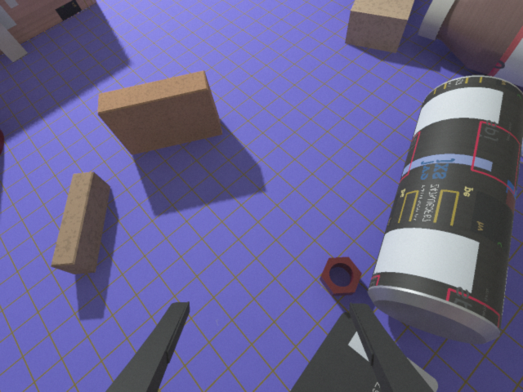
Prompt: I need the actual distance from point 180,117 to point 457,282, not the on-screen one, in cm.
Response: 17.8

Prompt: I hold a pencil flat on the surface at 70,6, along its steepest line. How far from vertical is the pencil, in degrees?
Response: 0

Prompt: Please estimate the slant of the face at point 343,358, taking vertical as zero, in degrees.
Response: 90

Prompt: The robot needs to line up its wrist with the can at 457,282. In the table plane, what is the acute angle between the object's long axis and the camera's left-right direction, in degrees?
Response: 66

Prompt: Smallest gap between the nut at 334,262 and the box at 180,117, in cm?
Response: 11.8

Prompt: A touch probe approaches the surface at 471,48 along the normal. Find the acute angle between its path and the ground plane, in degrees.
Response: 1

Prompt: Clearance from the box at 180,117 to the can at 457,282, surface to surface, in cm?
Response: 12.4

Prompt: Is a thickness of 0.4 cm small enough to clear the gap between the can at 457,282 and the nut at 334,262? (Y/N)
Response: Y

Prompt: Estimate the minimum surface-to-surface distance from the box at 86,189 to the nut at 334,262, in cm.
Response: 13.7

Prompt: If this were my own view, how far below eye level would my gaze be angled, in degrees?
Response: 63

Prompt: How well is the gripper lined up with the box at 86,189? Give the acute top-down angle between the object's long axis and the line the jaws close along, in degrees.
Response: 86

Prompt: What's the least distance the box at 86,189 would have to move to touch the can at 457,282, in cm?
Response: 15.8

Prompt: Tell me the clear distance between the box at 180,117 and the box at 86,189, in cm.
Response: 2.8

